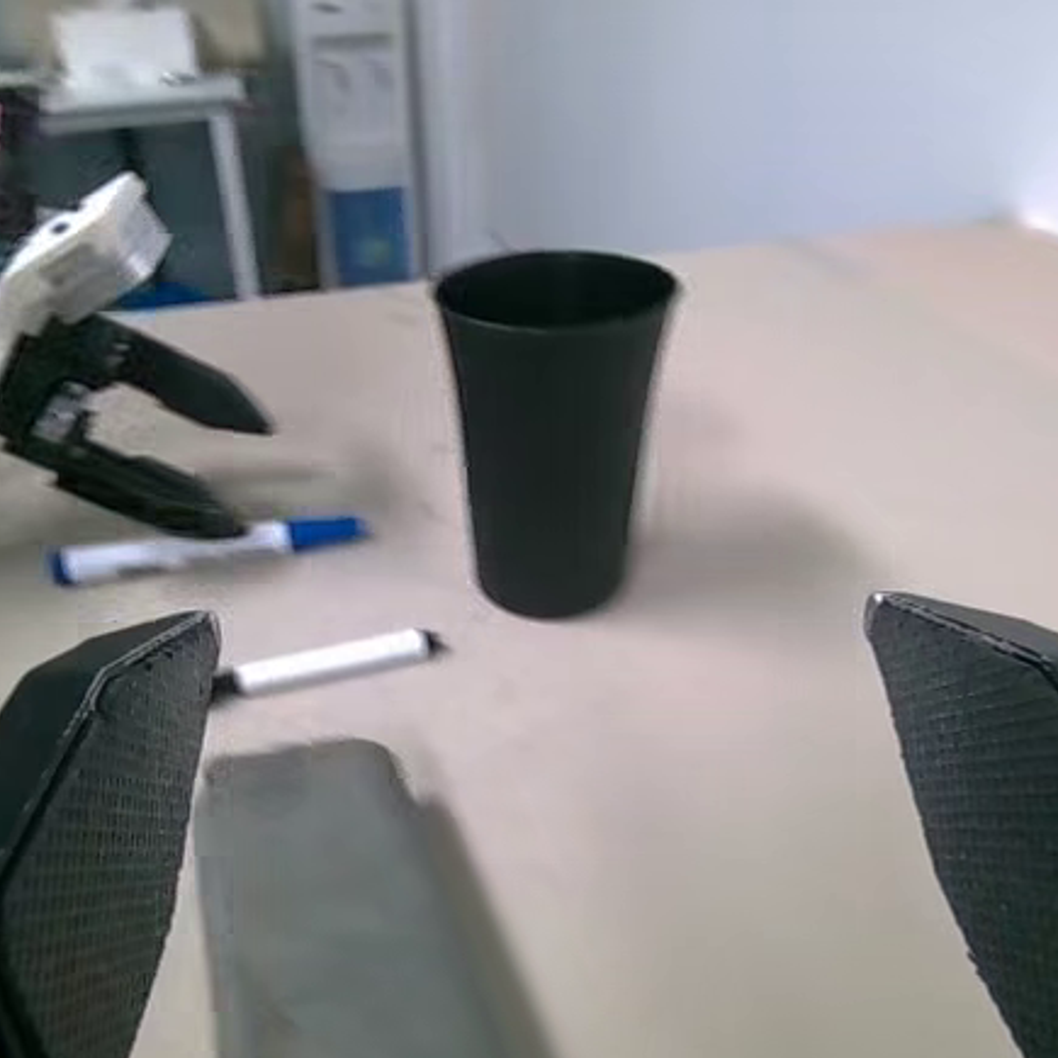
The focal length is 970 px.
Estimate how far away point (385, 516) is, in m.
0.422
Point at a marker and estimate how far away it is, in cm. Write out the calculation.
Pixel: (144, 558)
Edge pixels: (50, 569), (367, 529)
Span in pixels = sqrt((367 - 50)^2 + (569 - 529)^2) = 320 px
Actual span ≈ 12.8 cm
Distance from the camera = focal length * actual span / span in pixels = 970 * 12.8 / 320 = 38.8 cm
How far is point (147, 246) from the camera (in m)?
0.334
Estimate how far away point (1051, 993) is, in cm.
7.1
